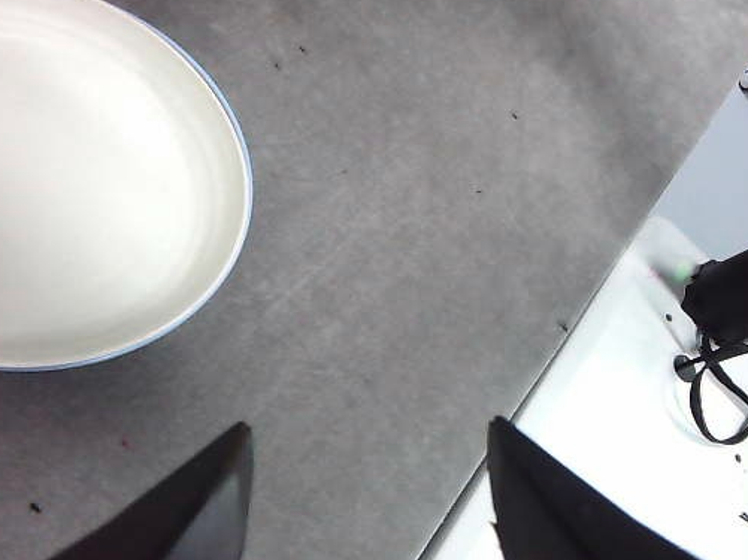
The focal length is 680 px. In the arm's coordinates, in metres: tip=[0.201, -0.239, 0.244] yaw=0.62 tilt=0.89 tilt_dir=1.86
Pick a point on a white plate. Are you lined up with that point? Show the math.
White plate: at (33, 165)
Spot straight below the gripper: (191, 550)
Error right in the image: about -0.097 m
Error up in the image: about 0.162 m
Image right, in the arm's axes = (cos(yaw), sin(yaw)) = (cos(0.62), sin(0.62)) = (0.814, 0.581)
Image up, in the arm's axes = (-sin(yaw), cos(yaw)) = (-0.581, 0.814)
Move = error right * image right + error up * image up = -0.097 * (0.814, 0.581) + 0.162 * (-0.581, 0.814) = (-0.173, 0.076) m
New position = tip + move = (0.201, -0.239) + (-0.173, 0.076) = (0.028, -0.163) m
Distance to move = sqrt((-0.173)^2 + 0.076^2) = 0.189 m
Lined up (within 0.02 m)? 0.189 >= 0.02, so no
